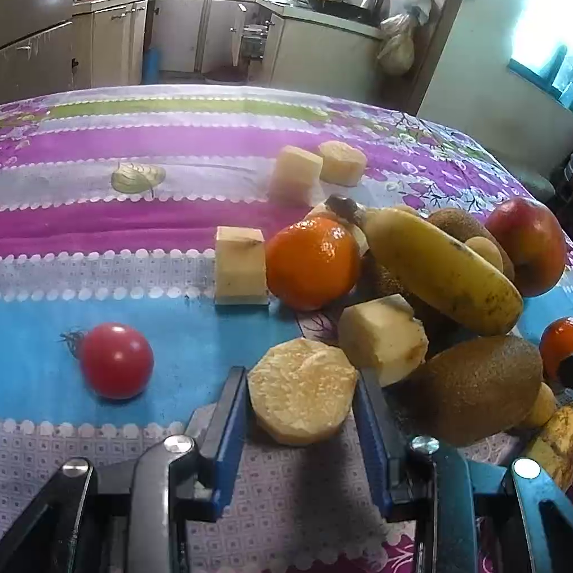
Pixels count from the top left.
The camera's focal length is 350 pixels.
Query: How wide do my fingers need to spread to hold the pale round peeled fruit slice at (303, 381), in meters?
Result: Roughly 0.036 meters
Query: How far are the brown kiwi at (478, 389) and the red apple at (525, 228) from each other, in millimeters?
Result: Roughly 128 millimeters
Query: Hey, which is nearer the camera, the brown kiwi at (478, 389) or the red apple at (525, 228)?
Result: The brown kiwi
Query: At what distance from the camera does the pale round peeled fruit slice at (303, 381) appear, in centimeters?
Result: Roughly 11.2 centimeters
